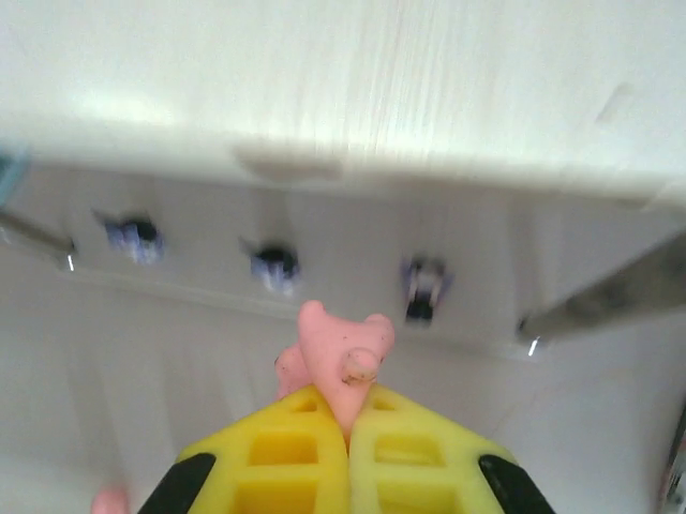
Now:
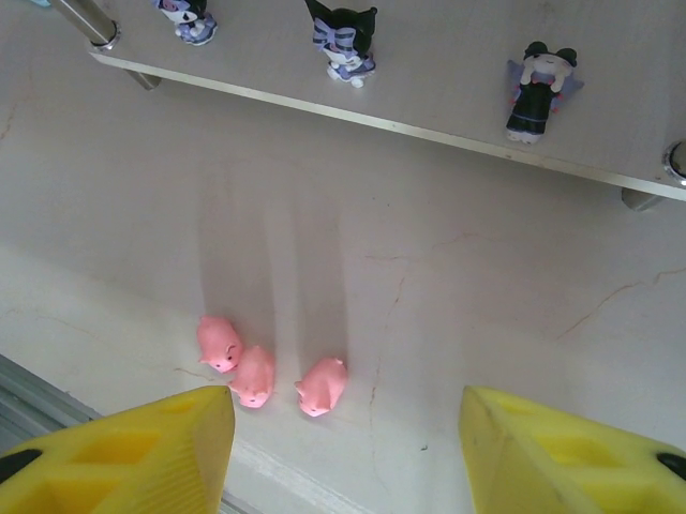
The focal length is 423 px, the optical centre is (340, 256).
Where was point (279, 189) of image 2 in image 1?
[233, 361]
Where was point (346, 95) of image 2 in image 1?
[282, 298]
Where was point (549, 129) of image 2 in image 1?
[436, 314]
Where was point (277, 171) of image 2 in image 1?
[229, 346]
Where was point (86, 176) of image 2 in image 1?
[51, 366]
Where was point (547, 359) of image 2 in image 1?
hidden
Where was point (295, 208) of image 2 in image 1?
[249, 377]
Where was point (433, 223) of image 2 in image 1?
hidden
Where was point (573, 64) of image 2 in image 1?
[444, 274]
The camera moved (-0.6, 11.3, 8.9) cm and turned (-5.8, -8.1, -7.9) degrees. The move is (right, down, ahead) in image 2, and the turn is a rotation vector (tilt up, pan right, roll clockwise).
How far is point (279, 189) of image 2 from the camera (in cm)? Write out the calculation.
Match in image 1: (233, 361)
Lens distortion: small
Without the rotation = (233, 361) rotated by (5.8, 8.1, 7.9) degrees = (286, 304)
Disparity in y = 304 - 189 = 115 px
Pixels from centre = 304 - 256 = 48 px
Depth = (focal length * move down - pixels from centre * move ahead) / disparity = (423 * 11.3 - 48 * 8.9) / 115 = (4779.9 - 427.2) / 115 = 4352.7 / 115 = 37.8 cm
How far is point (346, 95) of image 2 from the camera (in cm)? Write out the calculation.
Match in image 1: (282, 298)
Lens distortion: small
Without the rotation = (282, 298) rotated by (5.8, 8.1, 7.9) degrees = (340, 251)
Disparity in y = 251 - 95 = 156 px
Pixels from centre = 251 - 256 = -5 px
Depth = (focal length * move down - pixels from centre * move ahead) / disparity = (423 * 11.3 - (-5) * 8.9) / 156 = (4779.9 - (-44.5)) / 156 = 4824.4 / 156 = 30.9 cm
